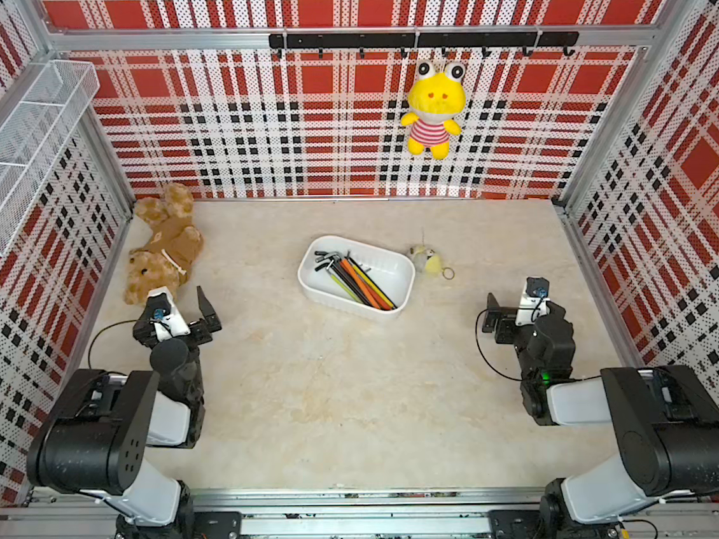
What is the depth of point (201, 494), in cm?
81.6
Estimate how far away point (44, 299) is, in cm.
93.1
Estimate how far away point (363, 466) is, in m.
0.825
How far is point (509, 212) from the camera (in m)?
1.236
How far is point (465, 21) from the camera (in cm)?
91.5
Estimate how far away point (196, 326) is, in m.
0.803
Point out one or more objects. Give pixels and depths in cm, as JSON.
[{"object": "yellow frog plush toy", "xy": [436, 95], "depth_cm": 93.0}, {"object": "black hook rail", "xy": [403, 41], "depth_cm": 90.0}]
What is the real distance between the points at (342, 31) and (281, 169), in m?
0.409
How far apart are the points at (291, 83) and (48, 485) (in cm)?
84.0
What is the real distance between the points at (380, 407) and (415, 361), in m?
0.125
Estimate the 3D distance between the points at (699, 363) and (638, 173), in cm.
40.5
